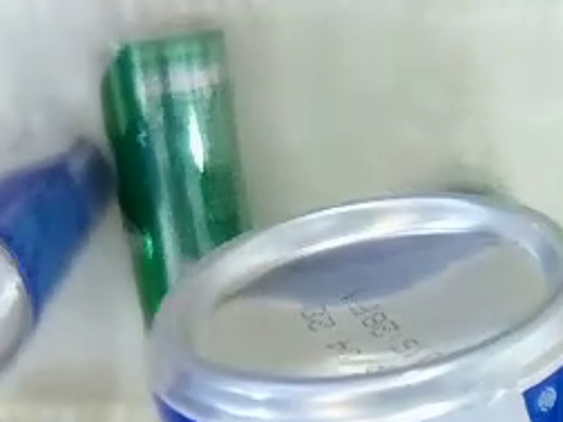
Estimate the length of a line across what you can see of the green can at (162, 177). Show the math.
Physical size: about 4.8 cm
Edge pixels: (117, 184), (237, 167)
Size in the image = sqrt((237 - 117)^2 + (184 - 167)^2) = 121 px
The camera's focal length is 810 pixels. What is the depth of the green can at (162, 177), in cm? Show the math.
Depth = focal length * physical size / size in the image = 810 * 4.8 / 121 = 32.1 cm
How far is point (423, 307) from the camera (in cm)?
9.4
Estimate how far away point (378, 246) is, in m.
0.111
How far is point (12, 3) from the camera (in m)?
0.319
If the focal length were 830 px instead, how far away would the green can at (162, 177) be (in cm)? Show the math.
Depth = focal length * physical size / size in the image = 830 * 4.8 / 121 = 32.9 cm
